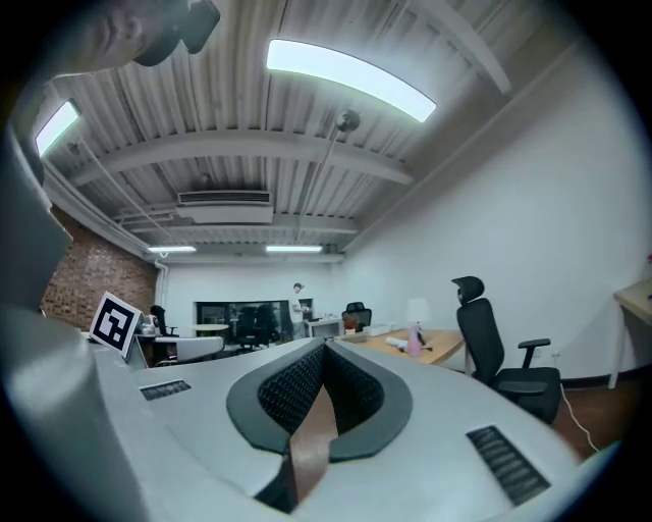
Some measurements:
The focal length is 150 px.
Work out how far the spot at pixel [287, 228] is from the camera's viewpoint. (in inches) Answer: ~173.6 inches
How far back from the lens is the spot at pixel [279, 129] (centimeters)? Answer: ~201.8 centimeters
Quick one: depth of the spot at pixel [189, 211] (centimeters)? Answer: ~276.5 centimeters
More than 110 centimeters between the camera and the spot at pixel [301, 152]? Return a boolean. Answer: true
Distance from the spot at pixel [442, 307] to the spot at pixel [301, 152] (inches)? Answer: ~144.8 inches
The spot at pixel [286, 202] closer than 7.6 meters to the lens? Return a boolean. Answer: true
